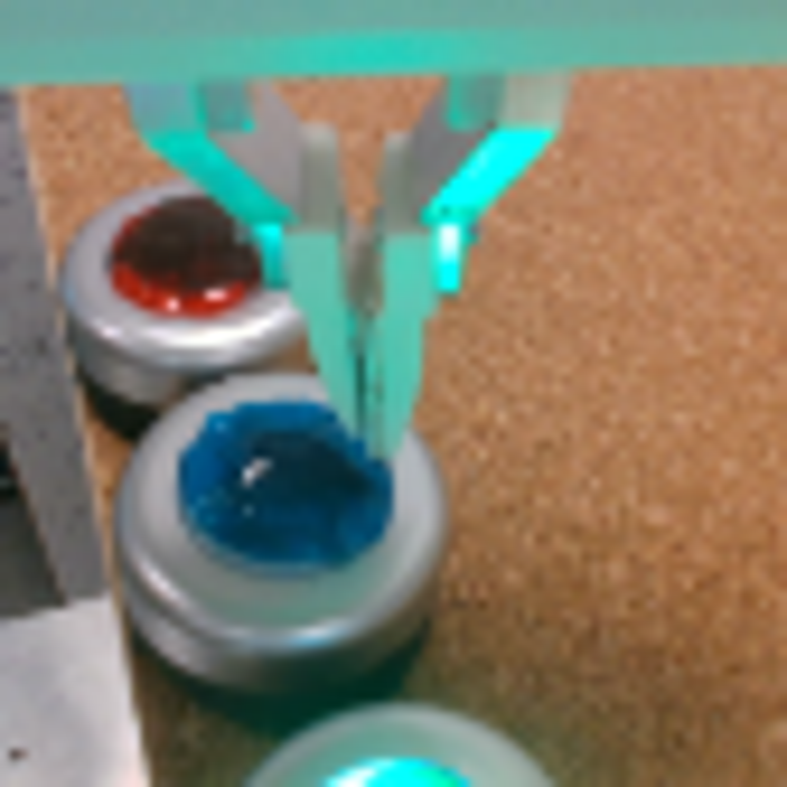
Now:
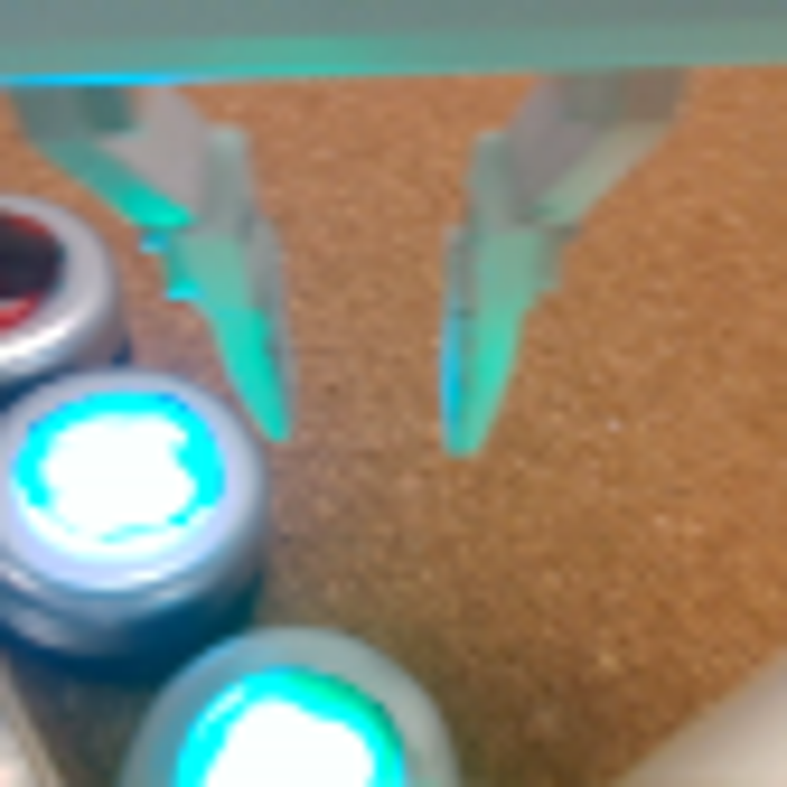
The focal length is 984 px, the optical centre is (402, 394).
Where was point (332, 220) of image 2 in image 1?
[580, 265]
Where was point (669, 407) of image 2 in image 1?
out of view
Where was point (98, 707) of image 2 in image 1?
[216, 747]
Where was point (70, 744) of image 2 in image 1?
[178, 782]
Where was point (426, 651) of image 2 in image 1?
[602, 779]
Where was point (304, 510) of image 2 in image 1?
[487, 576]
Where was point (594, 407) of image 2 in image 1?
out of view
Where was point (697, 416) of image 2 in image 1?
out of view
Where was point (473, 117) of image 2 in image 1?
[762, 177]
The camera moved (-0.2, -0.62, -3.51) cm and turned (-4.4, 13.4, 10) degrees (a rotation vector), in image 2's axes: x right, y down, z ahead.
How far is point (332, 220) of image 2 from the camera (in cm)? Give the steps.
Match in image 1: (580, 265)
Lens distortion: small
Corrected for the turn = (580, 265) rotated by (4.4, -13.4, -10) degrees = (318, 180)
Disparity in y = 180 - 220 = -40 px
Pixels from centre = 180 - 394 = -214 px
Depth = (focal length * move down - pixels from centre * move ahead) / disparity = (984 * (-0.62) - (-214) * (-3.51)) / (-40) = (-610.08 - 751.14) / (-40) = -1361.22 / (-40) = 34.0 cm
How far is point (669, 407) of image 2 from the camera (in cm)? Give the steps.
Match in image 1: out of view, so can't triangulate
Depth by eye: about 30.8 cm
